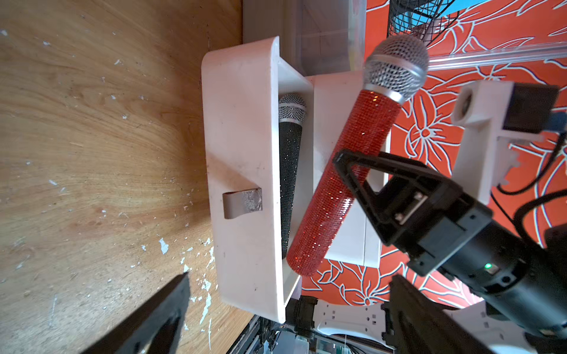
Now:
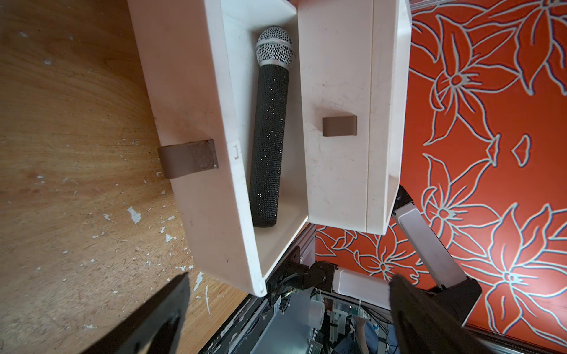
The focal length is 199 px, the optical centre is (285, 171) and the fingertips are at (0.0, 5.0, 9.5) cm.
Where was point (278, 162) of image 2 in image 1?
[291, 201]
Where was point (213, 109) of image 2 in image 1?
[266, 166]
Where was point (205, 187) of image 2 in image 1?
[247, 225]
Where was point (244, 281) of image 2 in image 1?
[270, 308]
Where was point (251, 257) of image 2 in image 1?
[279, 285]
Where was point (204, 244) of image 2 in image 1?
[235, 274]
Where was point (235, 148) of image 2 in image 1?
[277, 195]
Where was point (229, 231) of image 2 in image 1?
[263, 262]
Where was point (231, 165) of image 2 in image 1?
[273, 208]
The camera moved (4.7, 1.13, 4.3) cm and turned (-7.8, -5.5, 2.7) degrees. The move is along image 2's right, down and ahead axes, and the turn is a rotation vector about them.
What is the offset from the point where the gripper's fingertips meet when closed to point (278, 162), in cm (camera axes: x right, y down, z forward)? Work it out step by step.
Same point in image 1: (291, 201)
Lens distortion: small
With the camera's turn undone = (291, 201) rotated by (7.8, 5.5, -2.7) degrees = (311, 173)
Shift in x = 311 - 278 = 33 px
Pixels from centre = 311 - 285 = 26 px
Depth = (focal length * move right - pixels from centre * move ahead) / shift = (199 * 4.7 - 26 * 4.3) / 33 = (935.3 - 111.8) / 33 = 823.5 / 33 = 25.0 cm
Right of the camera = (x - centre x) * depth / focal length = (278 - 285) * 25.0 / 199 = -0.9 cm
Down from the camera = (y - centre y) * depth / focal length = (162 - 171) * 25.0 / 199 = -1.1 cm
From the fingertips = (right, down, depth) - fingertips = (-0.9, -1.1, 25.0) - (0.0, 5.0, 9.5) = (-0.9, -6.1, 15.5) cm
Between the fingers? no
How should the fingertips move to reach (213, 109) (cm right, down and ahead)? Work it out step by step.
Same point in image 1: (266, 166)
Lens distortion: small
With the camera's turn undone = (266, 166) rotated by (7.8, 5.5, -2.7) degrees = (284, 139)
Shift in x = 284 - 213 = 71 px
Pixels from centre = 284 - 285 = -1 px
Depth = (focal length * move right - pixels from centre * move ahead) / shift = (199 * 4.7 - (-1) * 4.3) / 71 = (935.3 - (-4.3)) / 71 = 939.6 / 71 = 13.2 cm
Right of the camera ≈ -4.8 cm
Down from the camera ≈ -3.9 cm
From the fingertips = (right, down, depth) - fingertips = (-4.8, -3.9, 13.2) - (0.0, 5.0, 9.5) = (-4.8, -8.9, 3.7) cm
Between the fingers? no
